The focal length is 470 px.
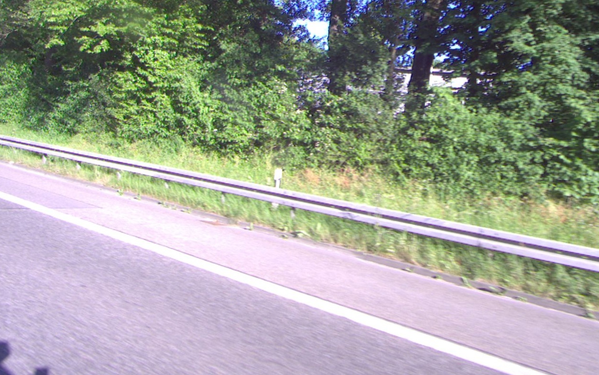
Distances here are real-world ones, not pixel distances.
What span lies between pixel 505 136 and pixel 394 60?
146 inches

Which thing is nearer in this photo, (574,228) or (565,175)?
(574,228)

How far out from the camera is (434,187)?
11.3m

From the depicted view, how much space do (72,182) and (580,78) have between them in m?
13.5

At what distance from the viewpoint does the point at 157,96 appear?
17.9 metres

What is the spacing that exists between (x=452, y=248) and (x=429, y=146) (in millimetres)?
4177

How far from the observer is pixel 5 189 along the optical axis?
10.6 m

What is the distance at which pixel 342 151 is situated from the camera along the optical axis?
1328 cm

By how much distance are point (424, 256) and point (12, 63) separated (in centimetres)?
2467

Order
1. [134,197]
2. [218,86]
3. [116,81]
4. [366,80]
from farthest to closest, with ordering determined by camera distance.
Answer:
[116,81]
[218,86]
[366,80]
[134,197]

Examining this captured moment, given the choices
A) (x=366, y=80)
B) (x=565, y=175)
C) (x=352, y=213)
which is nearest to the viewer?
(x=352, y=213)

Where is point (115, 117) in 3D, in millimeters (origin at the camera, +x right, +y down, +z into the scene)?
(-6910, -2567, 18371)

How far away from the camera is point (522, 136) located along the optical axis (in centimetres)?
1054

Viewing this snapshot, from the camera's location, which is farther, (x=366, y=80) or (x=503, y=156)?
(x=366, y=80)

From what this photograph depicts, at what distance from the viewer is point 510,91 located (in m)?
11.7

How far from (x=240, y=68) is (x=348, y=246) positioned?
367 inches

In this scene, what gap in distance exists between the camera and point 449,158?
11.4m

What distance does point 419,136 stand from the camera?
39.1 feet

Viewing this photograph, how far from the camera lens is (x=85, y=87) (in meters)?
20.6

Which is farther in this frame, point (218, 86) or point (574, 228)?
point (218, 86)

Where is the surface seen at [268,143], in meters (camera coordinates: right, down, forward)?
(-0.94, -1.34, 14.85)

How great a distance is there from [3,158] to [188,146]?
597 centimetres

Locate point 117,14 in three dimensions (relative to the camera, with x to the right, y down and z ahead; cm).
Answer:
(-634, -585, 1682)
